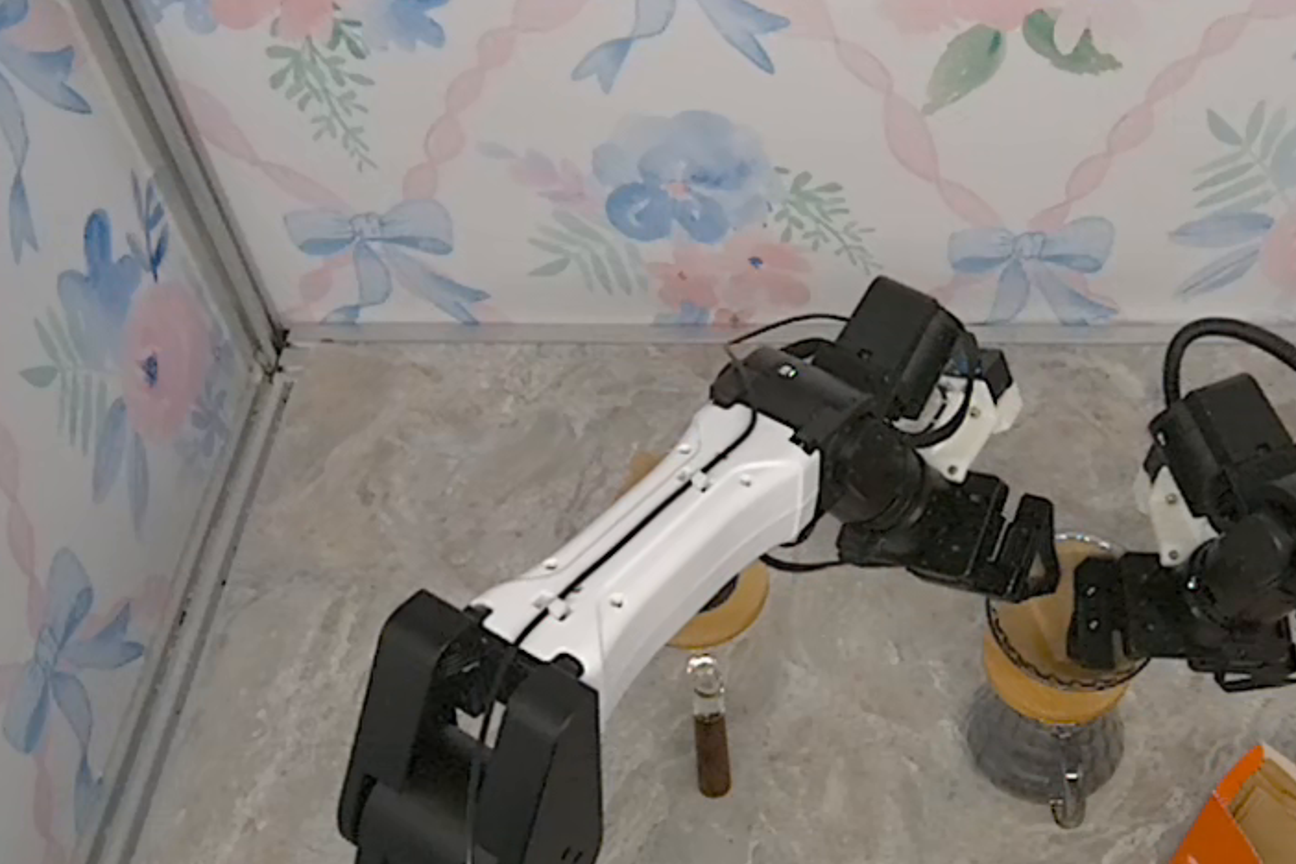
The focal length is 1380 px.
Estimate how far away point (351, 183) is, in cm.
115.6
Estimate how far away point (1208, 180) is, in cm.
117.1
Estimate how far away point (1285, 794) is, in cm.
86.1
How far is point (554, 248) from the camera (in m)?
1.221
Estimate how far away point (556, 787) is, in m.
0.519
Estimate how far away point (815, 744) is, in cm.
98.7
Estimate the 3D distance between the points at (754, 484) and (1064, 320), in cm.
71.5
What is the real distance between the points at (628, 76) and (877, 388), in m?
0.478
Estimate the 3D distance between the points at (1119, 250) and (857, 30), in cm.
32.0
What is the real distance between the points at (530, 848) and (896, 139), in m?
0.762
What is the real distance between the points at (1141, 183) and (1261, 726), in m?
0.462
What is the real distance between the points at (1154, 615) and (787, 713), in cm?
30.2
